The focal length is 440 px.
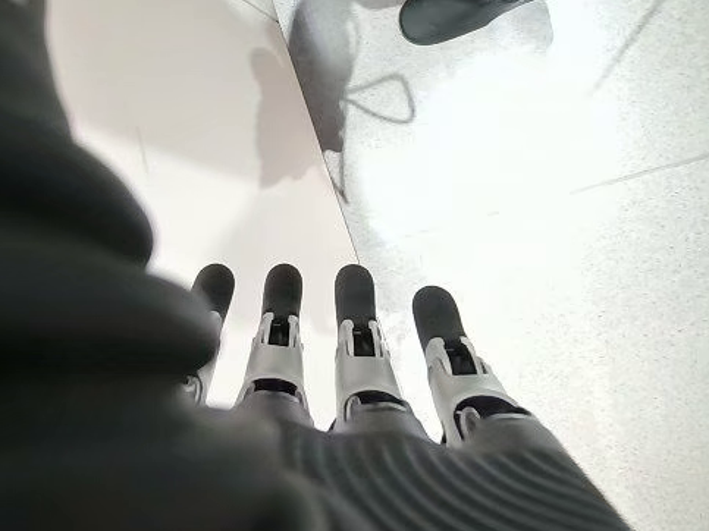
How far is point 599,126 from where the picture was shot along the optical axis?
553 mm

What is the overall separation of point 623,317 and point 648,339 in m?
0.040

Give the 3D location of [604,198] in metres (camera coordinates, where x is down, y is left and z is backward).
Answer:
(-0.078, -0.285, -0.571)

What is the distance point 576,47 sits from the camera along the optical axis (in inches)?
21.09

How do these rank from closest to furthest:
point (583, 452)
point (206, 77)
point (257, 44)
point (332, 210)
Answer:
point (206, 77)
point (257, 44)
point (332, 210)
point (583, 452)

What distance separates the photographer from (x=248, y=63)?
1.209 ft

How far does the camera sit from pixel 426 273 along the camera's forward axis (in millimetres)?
617

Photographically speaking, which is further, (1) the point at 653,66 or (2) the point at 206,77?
(1) the point at 653,66

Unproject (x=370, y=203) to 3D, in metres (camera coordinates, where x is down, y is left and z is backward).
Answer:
(-0.084, -0.020, -0.600)

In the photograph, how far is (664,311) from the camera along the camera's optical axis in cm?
59.5

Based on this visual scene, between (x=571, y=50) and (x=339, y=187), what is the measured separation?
295 millimetres

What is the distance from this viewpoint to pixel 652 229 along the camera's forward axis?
0.574m

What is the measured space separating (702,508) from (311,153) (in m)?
0.689

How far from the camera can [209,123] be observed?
283 mm

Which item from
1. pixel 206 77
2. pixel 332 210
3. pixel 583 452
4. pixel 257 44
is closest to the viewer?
pixel 206 77

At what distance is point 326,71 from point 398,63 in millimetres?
89

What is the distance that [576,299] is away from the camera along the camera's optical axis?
1.981 ft

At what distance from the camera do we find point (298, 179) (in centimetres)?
42.9

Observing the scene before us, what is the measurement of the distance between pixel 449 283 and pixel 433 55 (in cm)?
28.7

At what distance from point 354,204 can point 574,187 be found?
25.8 centimetres

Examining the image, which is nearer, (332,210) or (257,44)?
(257,44)

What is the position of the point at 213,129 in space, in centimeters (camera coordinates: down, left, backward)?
(-9.3, 9.6, -28.7)

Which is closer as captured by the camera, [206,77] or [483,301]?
[206,77]
